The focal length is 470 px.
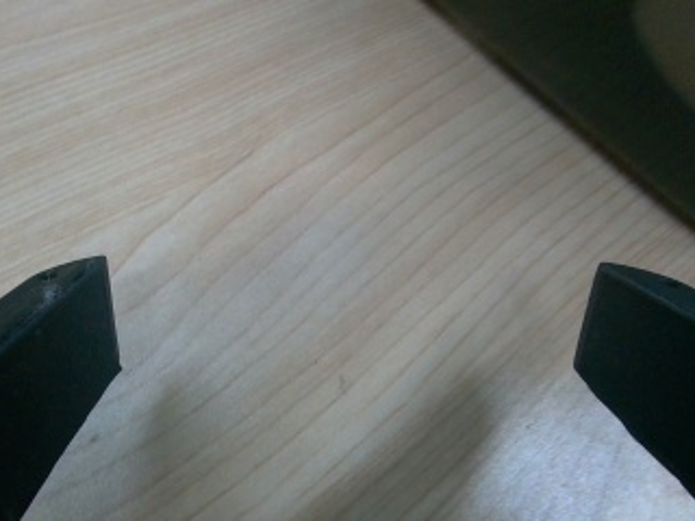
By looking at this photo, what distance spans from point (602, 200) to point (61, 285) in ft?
0.482

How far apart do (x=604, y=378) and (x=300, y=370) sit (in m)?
0.063

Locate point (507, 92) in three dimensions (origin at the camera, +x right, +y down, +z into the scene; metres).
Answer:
(0.054, -0.058, 0.167)

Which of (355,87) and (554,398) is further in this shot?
(355,87)

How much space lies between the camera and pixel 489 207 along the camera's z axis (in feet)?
0.470

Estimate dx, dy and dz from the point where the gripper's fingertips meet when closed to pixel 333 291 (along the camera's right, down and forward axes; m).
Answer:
(-0.002, 0.001, 0.010)

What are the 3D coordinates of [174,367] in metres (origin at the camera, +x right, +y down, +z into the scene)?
(-0.042, 0.026, 0.110)

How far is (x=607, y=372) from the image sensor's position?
0.087 meters

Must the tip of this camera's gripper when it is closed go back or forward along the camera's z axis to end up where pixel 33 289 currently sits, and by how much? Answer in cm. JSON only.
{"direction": "back", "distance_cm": 4.3}

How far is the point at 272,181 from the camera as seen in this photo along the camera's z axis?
13.8 cm

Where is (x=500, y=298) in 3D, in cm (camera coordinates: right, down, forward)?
(4.0, 1.0, 13.0)

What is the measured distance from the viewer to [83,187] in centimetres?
12.9

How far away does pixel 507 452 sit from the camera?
4.41 inches

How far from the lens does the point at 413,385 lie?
0.381 feet

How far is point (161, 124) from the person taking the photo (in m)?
0.143

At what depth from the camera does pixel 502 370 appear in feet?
0.397

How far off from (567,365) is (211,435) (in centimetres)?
8.9

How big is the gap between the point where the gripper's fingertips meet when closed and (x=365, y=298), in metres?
0.013

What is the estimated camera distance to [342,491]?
4.06 inches

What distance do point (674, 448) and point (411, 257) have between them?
71mm

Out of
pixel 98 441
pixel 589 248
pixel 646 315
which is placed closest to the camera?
pixel 646 315

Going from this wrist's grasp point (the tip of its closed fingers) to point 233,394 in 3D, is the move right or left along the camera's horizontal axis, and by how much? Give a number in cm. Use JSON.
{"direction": "left", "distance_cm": 2.5}

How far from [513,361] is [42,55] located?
0.577 ft

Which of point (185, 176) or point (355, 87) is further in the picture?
point (355, 87)

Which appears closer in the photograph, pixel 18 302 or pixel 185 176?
pixel 18 302

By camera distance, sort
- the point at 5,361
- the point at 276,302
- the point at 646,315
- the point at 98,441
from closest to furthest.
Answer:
1. the point at 5,361
2. the point at 646,315
3. the point at 98,441
4. the point at 276,302

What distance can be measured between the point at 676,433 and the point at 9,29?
0.703 feet
